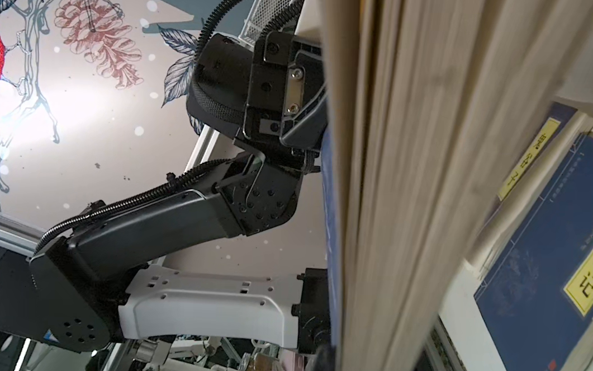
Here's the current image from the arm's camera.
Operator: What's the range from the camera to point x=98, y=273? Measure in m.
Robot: 0.425 m.
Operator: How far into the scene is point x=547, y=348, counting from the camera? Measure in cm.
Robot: 26.3 cm.
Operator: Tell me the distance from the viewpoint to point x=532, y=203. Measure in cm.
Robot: 33.4 cm.
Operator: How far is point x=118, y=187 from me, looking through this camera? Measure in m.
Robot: 0.782 m.
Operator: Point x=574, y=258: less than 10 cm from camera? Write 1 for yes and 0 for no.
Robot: 0
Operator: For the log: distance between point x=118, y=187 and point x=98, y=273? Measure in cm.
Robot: 39.1 cm.
